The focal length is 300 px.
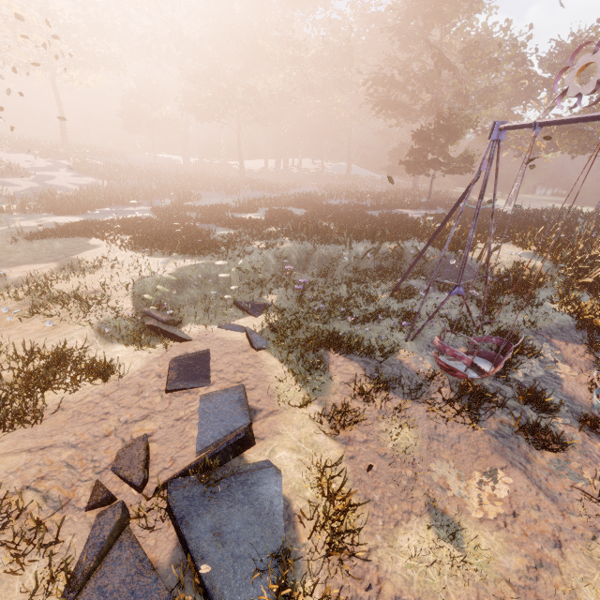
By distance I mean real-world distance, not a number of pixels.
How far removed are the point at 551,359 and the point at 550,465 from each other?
4.52 meters

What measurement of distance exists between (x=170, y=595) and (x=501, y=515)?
5.15 metres

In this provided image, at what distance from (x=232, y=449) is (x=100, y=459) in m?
2.48

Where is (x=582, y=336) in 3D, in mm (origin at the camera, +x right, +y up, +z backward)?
(9069, -1158, -9625)

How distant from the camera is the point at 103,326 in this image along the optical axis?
937 centimetres

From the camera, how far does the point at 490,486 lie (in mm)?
5723

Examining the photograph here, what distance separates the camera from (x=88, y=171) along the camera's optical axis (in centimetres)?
3684

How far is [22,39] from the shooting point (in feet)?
111

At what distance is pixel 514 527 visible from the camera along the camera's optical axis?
15.7ft

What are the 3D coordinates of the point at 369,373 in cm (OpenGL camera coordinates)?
(190, -200, -817)

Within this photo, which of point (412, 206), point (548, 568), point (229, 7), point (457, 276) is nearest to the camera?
point (548, 568)

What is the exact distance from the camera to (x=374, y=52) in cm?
5422

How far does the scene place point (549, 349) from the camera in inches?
383

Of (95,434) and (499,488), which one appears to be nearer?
(499,488)

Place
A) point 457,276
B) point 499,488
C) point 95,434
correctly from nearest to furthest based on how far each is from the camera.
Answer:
point 499,488 → point 95,434 → point 457,276

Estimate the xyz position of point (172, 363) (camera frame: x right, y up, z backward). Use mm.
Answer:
(-3509, -1735, -8227)

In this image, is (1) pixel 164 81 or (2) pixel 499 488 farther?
(1) pixel 164 81

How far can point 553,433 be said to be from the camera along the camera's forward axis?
6.77 metres

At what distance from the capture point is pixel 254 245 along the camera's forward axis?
54.1 feet

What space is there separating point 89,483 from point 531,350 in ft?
39.2

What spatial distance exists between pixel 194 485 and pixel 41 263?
1456cm

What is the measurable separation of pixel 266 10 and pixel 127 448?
63.1 metres

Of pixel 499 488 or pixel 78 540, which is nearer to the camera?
pixel 78 540
